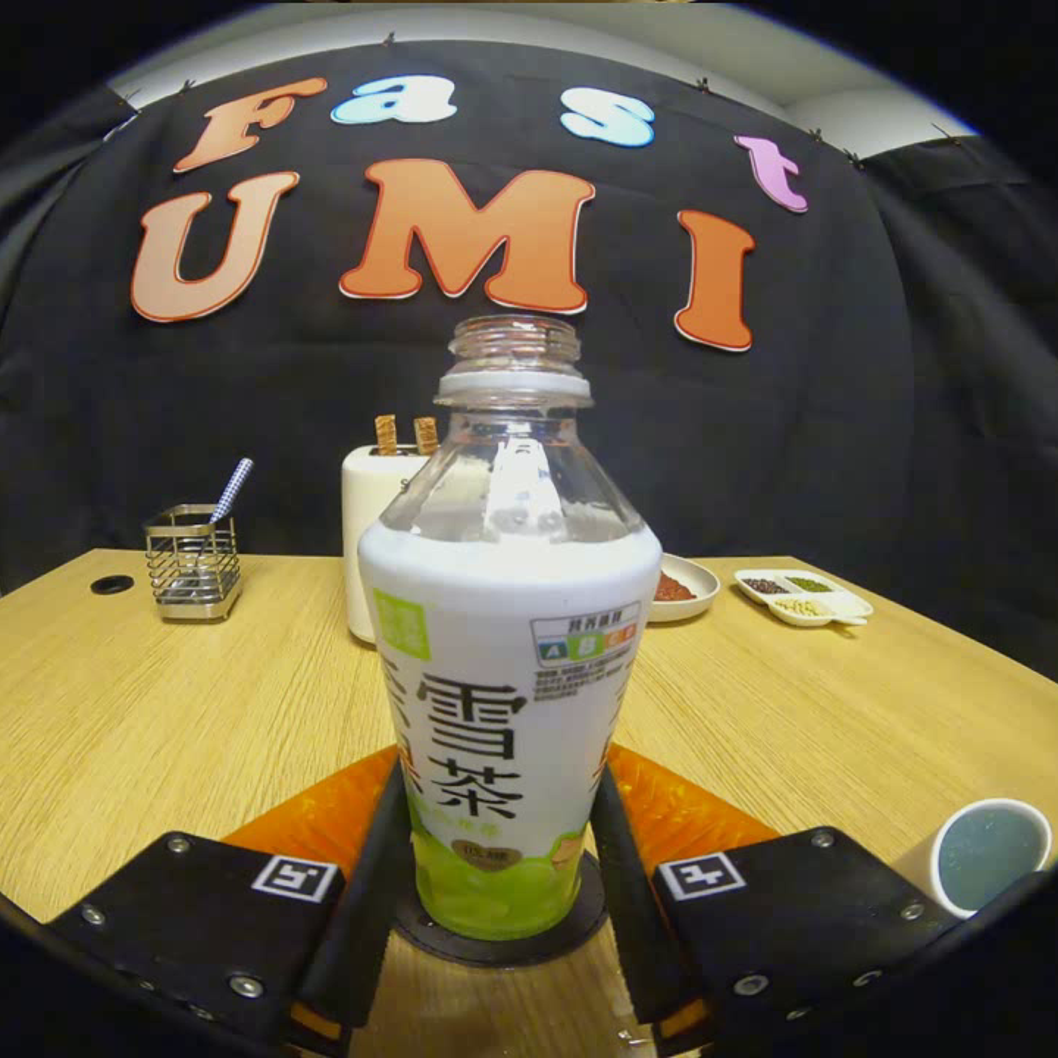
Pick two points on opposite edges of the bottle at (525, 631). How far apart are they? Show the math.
Actual size ~ 5.1 cm
Opposite edges: (366, 590), (632, 659)
Size in pixels = sqrt((632 - 366)**2 + (659 - 590)**2) = 275 px
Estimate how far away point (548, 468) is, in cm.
8.5
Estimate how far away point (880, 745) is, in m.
0.227
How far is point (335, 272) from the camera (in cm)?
54.2
